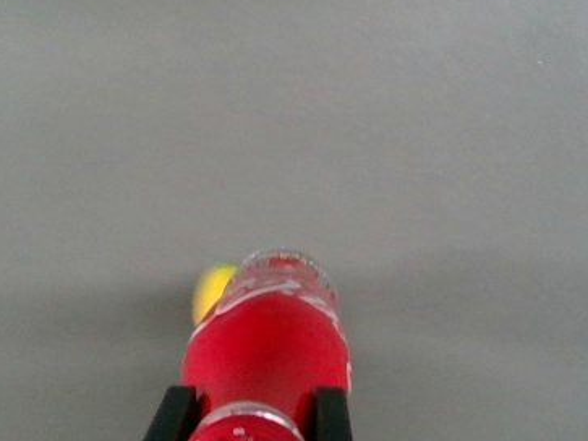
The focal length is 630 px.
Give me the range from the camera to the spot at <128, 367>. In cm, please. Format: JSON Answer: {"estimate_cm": 41.3}
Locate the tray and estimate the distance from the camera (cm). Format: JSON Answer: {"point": null, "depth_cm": null}
